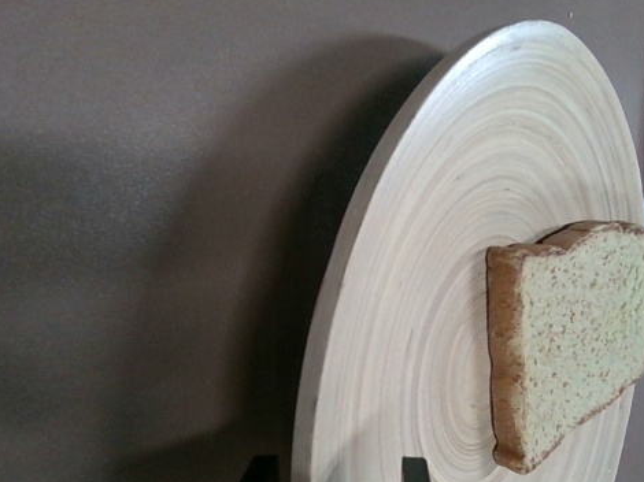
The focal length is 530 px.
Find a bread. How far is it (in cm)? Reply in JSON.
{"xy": [573, 296], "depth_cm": 27.8}
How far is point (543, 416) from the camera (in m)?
0.278
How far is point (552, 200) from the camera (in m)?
0.283
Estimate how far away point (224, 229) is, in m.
0.158
